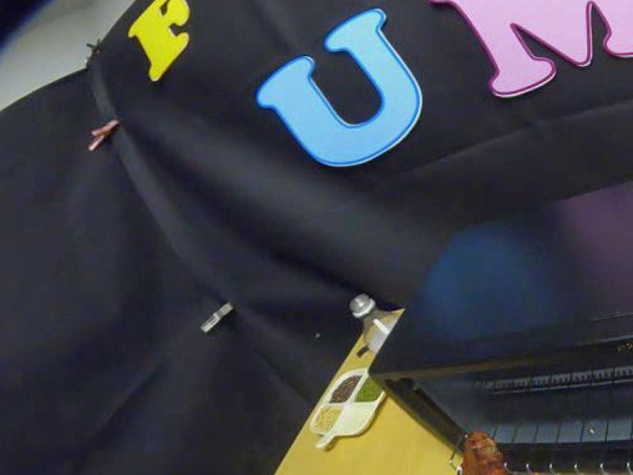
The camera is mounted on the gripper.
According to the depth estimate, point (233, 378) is 105.5 cm from the camera.
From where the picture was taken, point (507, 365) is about 20.5 cm away.
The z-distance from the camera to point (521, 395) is 35.0 cm.
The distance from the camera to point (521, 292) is 25.4 cm.
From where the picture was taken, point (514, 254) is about 30.8 cm away.
